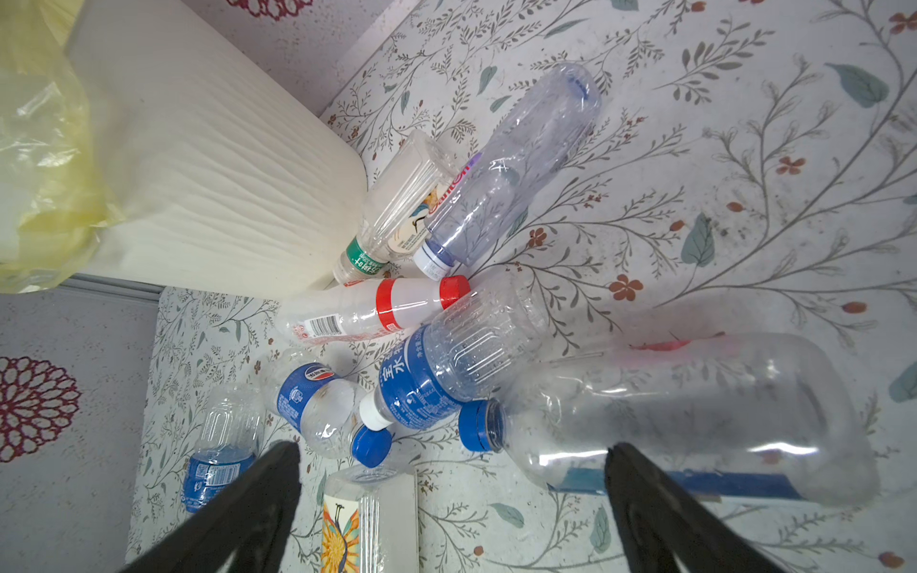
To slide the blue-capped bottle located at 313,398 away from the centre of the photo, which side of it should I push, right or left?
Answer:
right
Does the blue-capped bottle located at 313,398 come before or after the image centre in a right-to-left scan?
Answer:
after
